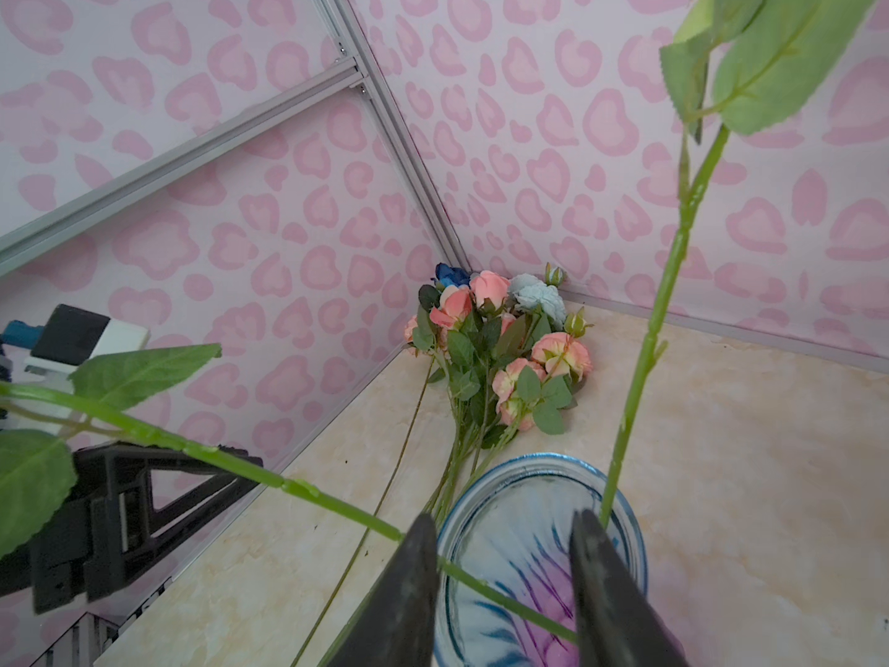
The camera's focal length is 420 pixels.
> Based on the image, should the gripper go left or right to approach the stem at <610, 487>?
Right.
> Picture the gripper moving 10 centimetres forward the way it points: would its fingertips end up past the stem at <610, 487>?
Yes.
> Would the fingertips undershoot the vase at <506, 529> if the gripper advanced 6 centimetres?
Yes.
